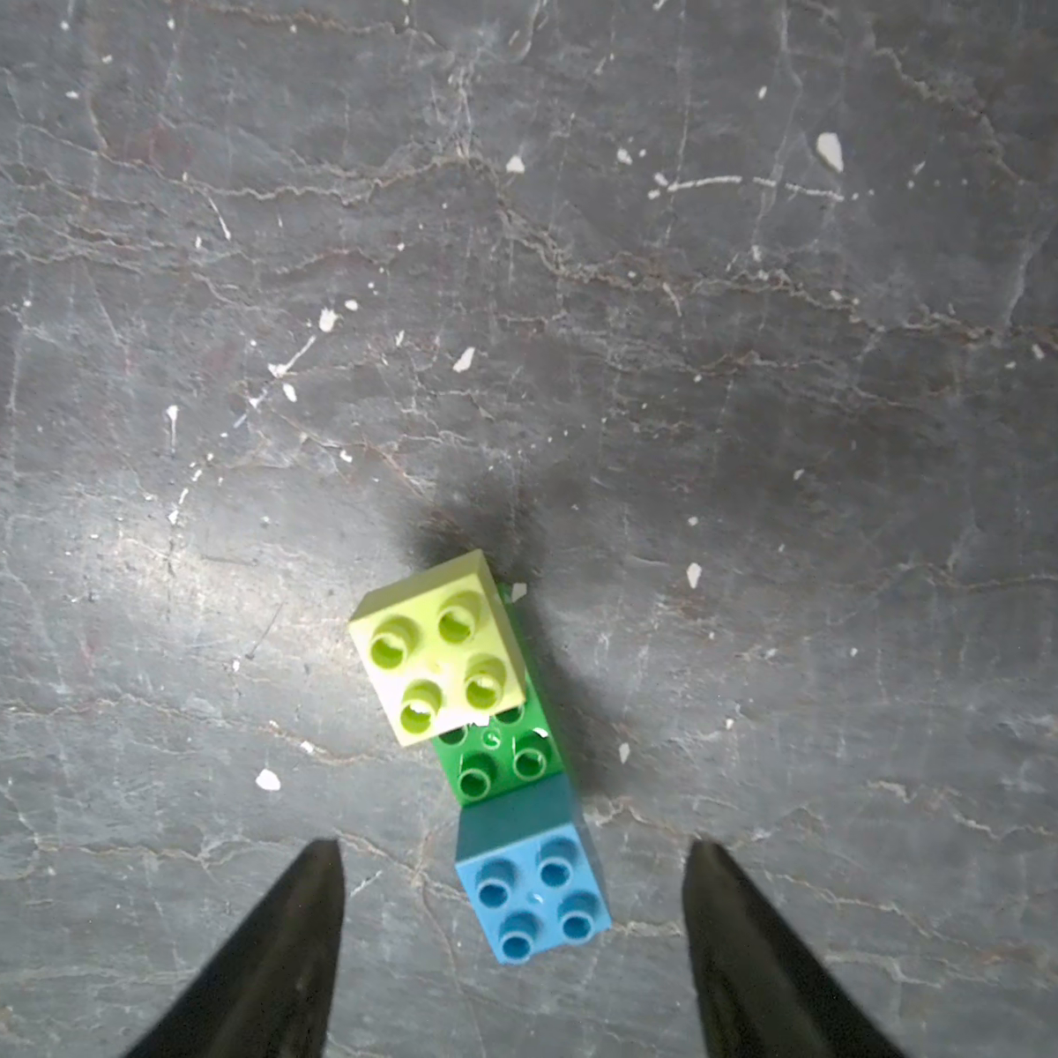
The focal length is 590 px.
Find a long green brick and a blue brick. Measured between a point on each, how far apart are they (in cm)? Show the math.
Long green brick: pixel (496, 758), depth ≈ 16.2 cm
Blue brick: pixel (526, 857), depth ≈ 14.9 cm
Gap across the image ≈ 2.0 cm
Depth gap = 16.2 - 14.9 = 1.3 cm
Distance = √(gap across the image² + depth gap²) = √(2.0² + 1.3²) = 2.4 cm
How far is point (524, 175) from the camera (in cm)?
14.8
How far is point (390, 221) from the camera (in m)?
0.150
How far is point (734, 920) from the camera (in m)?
0.076
